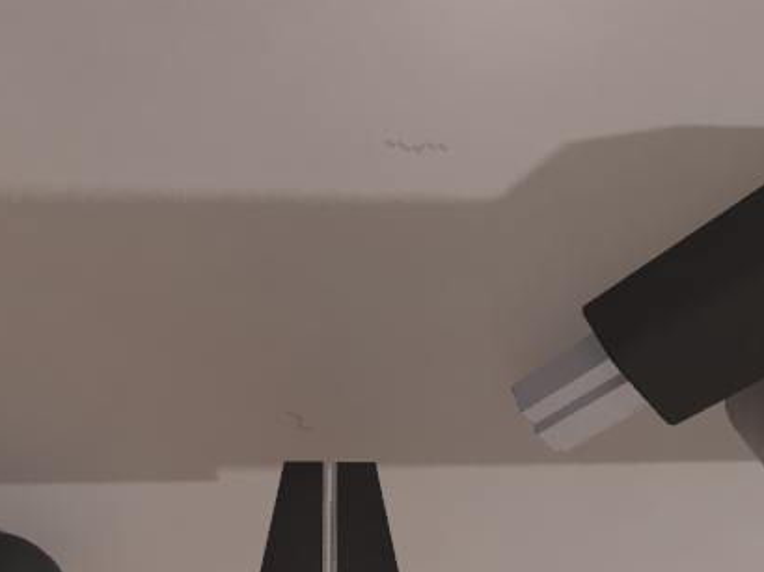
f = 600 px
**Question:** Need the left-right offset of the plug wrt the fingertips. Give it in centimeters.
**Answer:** Right by 4.9 cm.

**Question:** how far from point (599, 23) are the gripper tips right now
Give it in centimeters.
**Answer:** Approximately 7.5 cm.

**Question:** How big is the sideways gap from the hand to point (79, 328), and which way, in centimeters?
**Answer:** Left by 4.0 cm.

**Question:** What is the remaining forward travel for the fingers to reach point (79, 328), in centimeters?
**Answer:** Approximately 1.3 cm.

